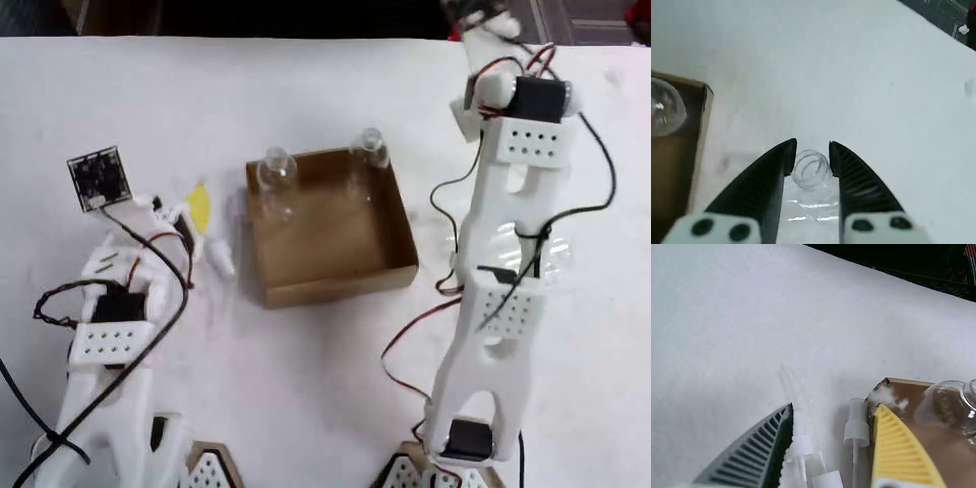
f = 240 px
| the point at (819, 313) depth beyond the spray tops at (856, 426) (cm) | 9.9 |
| camera depth of the point at (706, 255) (cm) | 31.3 |
| closer to viewer the point at (940, 329) vs the point at (737, 332) | point at (737, 332) |
| which nearer the point at (690, 381) or the point at (779, 353) | point at (690, 381) |
| the point at (940, 329) / the spray tops at (856, 426) distance (cm) | 21.7 |
| the point at (706, 255) to the point at (819, 313) dist (cm) | 16.5 |
